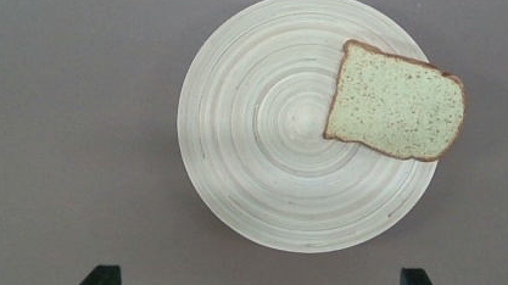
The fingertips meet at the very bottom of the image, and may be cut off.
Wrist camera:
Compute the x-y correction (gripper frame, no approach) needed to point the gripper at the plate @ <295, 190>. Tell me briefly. Go 0.5 inches to the right and 3.2 inches down.
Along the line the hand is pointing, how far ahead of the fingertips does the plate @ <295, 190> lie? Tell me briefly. 15.6 inches more.
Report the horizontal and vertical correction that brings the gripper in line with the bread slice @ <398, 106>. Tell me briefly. 4.9 inches to the right and 0.9 inches up, roughly.
